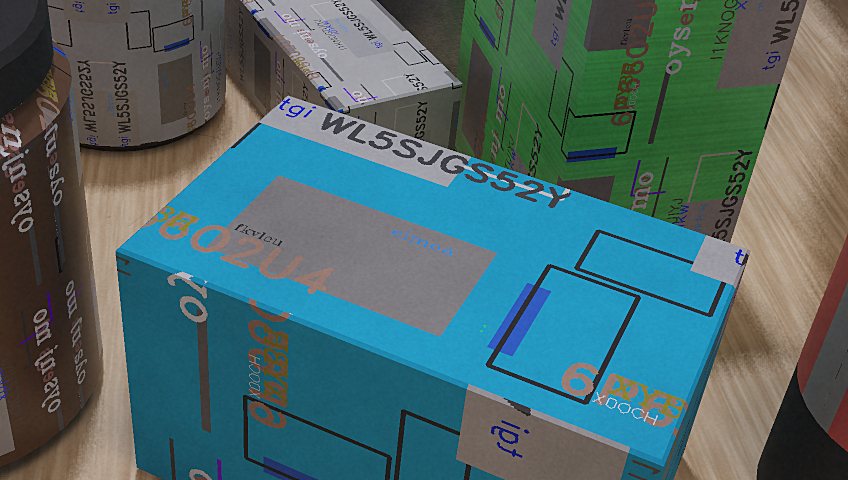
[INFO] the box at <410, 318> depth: 26 cm
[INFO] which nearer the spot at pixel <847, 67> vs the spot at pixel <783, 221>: the spot at pixel <783, 221>
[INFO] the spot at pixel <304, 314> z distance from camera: 25 cm
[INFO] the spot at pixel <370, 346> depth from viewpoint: 25 cm
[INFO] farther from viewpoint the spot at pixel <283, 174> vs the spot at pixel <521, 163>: the spot at pixel <521, 163>
